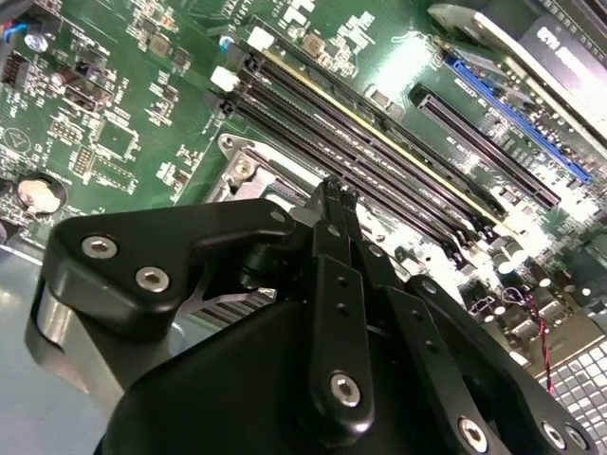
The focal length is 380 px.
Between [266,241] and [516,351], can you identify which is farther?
[516,351]

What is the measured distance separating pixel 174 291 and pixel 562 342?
0.223 metres

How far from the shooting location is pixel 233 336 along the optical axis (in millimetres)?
75

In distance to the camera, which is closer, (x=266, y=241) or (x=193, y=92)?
(x=266, y=241)

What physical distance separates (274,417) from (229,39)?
137 millimetres

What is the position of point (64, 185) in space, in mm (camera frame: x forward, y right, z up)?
(191, -122, 20)

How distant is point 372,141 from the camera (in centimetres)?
17.0

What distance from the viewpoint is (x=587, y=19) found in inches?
5.80

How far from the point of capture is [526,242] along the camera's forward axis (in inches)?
8.07

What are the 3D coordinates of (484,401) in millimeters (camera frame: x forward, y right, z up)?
(91, 45, -44)

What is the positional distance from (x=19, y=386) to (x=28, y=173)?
197mm

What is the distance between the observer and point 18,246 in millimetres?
207

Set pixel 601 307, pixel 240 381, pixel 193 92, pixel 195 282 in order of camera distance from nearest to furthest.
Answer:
pixel 240 381, pixel 195 282, pixel 193 92, pixel 601 307

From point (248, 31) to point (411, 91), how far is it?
0.241ft

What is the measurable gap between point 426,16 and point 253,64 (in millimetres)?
71

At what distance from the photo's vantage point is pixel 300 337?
80mm

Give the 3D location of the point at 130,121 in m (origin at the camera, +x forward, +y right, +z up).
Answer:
(0.173, -0.080, 0.048)

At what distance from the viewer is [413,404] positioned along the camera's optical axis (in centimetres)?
7.4

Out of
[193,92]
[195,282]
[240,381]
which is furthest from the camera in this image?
[193,92]

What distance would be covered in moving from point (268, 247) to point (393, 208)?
10.2 cm

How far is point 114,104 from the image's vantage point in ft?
0.555

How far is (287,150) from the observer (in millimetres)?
179

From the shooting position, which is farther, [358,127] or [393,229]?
[393,229]
